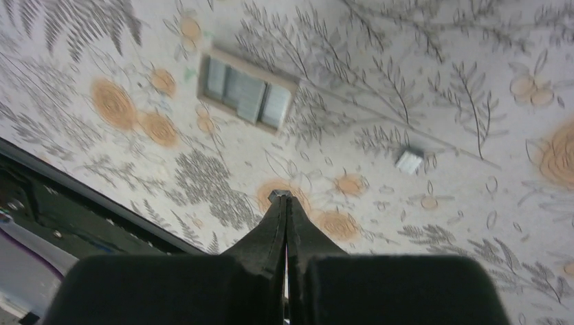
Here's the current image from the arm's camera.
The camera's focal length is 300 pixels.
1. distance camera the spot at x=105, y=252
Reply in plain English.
Somewhere near 35.0 centimetres.
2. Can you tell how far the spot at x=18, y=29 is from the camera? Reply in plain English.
It's roughly 21.5 centimetres from the lens.
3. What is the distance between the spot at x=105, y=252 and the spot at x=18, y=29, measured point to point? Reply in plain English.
24.5 centimetres
